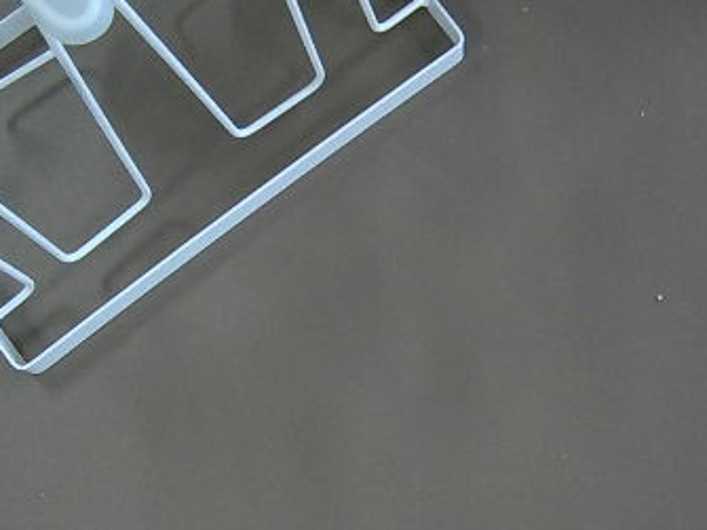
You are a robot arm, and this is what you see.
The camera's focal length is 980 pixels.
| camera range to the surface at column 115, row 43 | 43.9 centimetres |
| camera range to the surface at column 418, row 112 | 42.1 centimetres |
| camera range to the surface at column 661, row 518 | 37.3 centimetres |
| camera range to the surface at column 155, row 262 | 41.6 centimetres |
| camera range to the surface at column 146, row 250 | 41.7 centimetres |
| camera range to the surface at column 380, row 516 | 38.4 centimetres |
